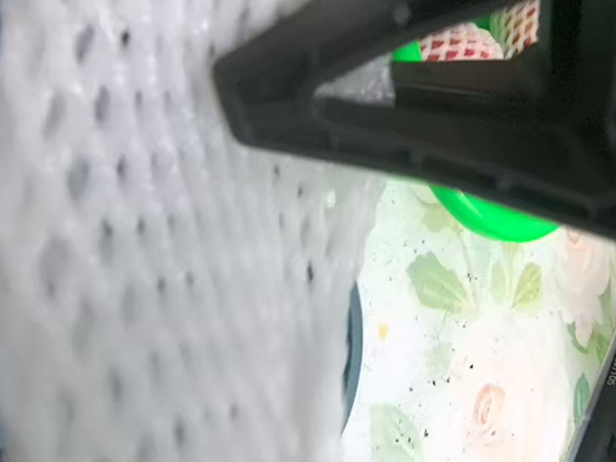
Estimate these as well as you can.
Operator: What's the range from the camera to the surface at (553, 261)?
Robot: approximately 39.9 cm
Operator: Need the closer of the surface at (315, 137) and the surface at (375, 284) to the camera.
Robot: the surface at (315, 137)
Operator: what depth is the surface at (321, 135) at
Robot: approximately 9.6 cm
